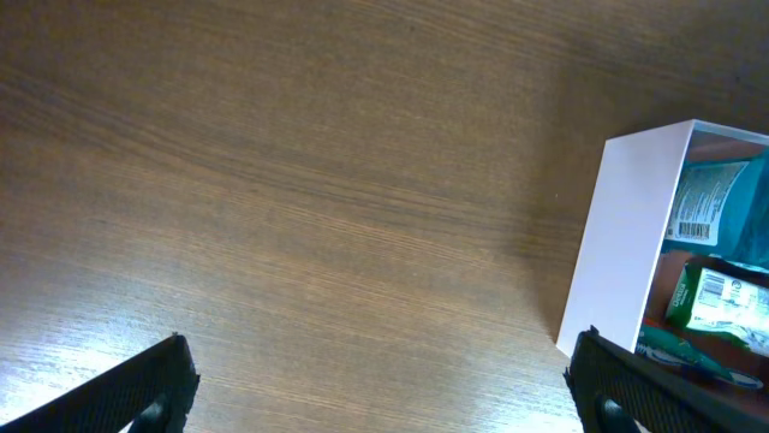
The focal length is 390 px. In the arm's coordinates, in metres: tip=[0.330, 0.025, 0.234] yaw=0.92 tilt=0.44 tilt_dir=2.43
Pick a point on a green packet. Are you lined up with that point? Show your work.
Green packet: pixel (719, 304)
Spot straight below the gripper: (376, 250)
Gap right in the image ≈ 0.284 m
Gap up in the image ≈ -0.041 m
Image right, in the arm's axes = (cos(yaw), sin(yaw)) = (cos(0.92), sin(0.92)) = (0.606, 0.796)
Image up, in the arm's axes = (-sin(yaw), cos(yaw)) = (-0.796, 0.606)
Move = gap right · image right + gap up · image up = 0.284 · (0.606, 0.796) + (-0.041) · (-0.796, 0.606) = (0.205, 0.201) m
New position = tip + move = (0.330, 0.025) + (0.205, 0.201) = (0.535, 0.226) m
Distance to move = √(0.205² + 0.201²) = 0.287 m
Lined up (within 0.02 m)? 0.287 ≥ 0.02, so no
